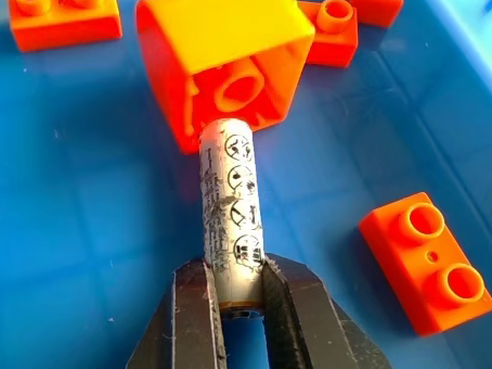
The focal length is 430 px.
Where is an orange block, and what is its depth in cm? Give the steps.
Pixel: (52, 16)
Opposite edges: (10, 19), (116, 2)
Apparent size = sqrt((116 - 10)^2 + (19 - 2)^2) = 107 px
Actual size: about 3.3 cm
Depth = focal length * actual size / apparent size = 430 * 3.3 / 107 = 13.3 cm
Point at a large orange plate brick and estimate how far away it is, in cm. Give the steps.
Pixel: (440, 290)
Opposite edges: (393, 203), (459, 323)
Apparent size = sqrt((459 - 393)^2 + (323 - 203)^2) = 137 px
Actual size: about 3.2 cm
Depth = focal length * actual size / apparent size = 430 * 3.2 / 137 = 10.0 cm
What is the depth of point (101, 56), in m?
0.139
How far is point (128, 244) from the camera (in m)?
0.116
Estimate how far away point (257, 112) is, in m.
0.123
